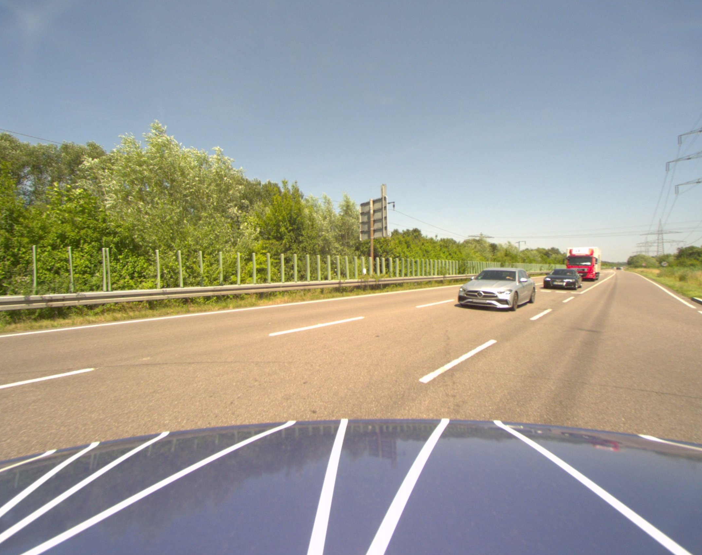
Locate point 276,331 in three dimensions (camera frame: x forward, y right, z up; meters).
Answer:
(7.28, -1.82, -1.32)

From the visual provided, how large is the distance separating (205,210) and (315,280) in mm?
6435

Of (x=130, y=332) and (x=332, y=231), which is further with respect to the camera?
(x=332, y=231)

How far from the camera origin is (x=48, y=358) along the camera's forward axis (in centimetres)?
510

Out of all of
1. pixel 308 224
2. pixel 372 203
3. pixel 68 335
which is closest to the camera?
pixel 68 335

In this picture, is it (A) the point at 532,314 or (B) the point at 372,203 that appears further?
(B) the point at 372,203

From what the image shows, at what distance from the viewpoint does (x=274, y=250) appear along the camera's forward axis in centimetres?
1502

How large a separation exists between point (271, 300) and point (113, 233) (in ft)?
19.3

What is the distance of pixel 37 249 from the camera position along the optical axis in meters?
8.66

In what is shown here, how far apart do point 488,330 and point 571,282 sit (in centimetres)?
1606

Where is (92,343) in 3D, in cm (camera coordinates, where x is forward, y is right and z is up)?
(606, -534, -135)

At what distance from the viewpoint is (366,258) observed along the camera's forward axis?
2001cm

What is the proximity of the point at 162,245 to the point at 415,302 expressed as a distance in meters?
10.4

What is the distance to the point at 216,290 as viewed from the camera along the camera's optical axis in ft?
34.2

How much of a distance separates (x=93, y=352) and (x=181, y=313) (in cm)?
391

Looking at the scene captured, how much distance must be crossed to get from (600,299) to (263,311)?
638 inches

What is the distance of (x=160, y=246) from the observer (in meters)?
11.1

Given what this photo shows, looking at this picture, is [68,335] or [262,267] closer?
[68,335]

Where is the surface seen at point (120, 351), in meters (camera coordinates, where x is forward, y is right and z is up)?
(5.55, -4.35, -1.38)

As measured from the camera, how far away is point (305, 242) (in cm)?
1660

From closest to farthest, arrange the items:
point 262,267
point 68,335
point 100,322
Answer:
point 68,335 < point 100,322 < point 262,267

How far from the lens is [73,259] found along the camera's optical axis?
9181 millimetres

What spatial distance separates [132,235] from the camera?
34.3 feet
